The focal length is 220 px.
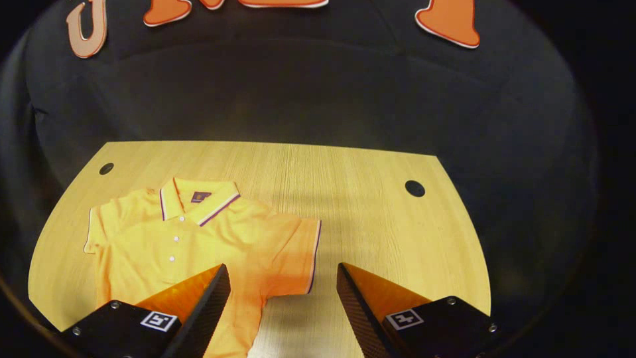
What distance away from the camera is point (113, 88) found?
0.308 meters

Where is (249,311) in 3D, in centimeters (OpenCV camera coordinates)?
(-8.3, 20.6, 22.9)

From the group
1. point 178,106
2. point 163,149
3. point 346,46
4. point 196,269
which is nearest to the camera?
point 196,269

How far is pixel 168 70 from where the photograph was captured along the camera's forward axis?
12.41 inches

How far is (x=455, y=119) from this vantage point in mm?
424

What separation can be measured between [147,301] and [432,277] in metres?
0.381

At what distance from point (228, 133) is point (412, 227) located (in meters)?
0.485

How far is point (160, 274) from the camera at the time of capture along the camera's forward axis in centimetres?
23.1

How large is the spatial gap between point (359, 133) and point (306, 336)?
1.536 feet

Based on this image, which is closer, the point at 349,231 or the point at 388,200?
the point at 349,231

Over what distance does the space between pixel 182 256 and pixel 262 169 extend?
0.265m

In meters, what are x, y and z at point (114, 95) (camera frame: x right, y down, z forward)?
(-0.525, -0.262, 0.327)

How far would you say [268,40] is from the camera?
29.4cm

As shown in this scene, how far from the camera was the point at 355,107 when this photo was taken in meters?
0.430

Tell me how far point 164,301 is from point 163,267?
0.821 ft

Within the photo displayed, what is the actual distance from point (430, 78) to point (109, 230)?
737mm

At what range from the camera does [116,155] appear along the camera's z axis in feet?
1.405

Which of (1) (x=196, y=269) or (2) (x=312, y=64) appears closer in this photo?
(1) (x=196, y=269)

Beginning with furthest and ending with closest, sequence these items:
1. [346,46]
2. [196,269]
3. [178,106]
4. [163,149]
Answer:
[163,149] > [178,106] > [346,46] > [196,269]

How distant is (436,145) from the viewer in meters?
0.507

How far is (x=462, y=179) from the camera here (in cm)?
56.2

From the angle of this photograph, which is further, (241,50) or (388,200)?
(388,200)

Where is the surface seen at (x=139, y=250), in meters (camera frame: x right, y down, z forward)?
(-0.304, 0.148, 0.256)
